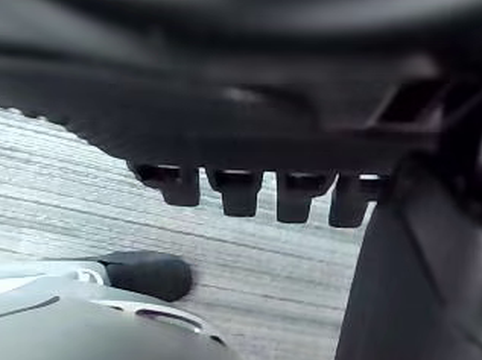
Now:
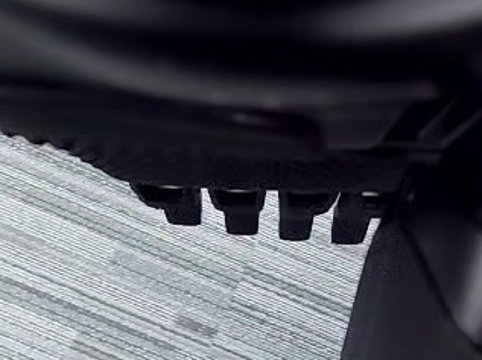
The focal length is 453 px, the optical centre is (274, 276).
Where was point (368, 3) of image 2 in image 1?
on the gripper
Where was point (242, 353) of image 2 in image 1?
[14, 194]
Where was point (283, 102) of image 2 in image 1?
on the gripper
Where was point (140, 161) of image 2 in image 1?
on the gripper
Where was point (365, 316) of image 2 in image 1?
on the gripper
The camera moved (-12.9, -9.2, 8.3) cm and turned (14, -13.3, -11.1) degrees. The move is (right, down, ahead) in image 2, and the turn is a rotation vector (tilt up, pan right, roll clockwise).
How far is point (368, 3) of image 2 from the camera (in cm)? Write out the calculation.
Same point in image 1: it moves with the camera, so can't triangulate
Depth by eye ≈ 4.1 cm
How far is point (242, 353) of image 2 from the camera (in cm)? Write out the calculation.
Same point in image 1: (14, 194)
Lens distortion: small
Without the rotation = (14, 194) rotated by (-14, 13.3, 11.1) degrees = (151, 274)
Parallax in x = 151 - 242 = -91 px
Pixels from centre = 151 - 274 = -123 px
Depth = (focal length × move right - pixels from centre × move ahead) / parallax = (453 × (-12.9) - (-123) × 8.3) / (-91) = (-5843.7 - (-1020.9)) / (-91) = -4822.8 / (-91) = 53.0 cm
